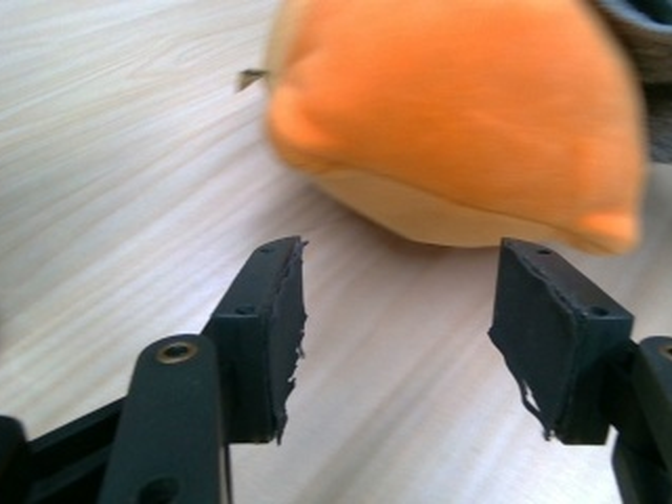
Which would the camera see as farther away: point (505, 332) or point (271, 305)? Point (505, 332)
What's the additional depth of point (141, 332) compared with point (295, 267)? 2.3 inches
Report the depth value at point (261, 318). 2.9 inches
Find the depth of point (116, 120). 8.5 inches
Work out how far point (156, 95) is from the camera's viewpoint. 9.0 inches
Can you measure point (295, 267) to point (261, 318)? 0.9 inches
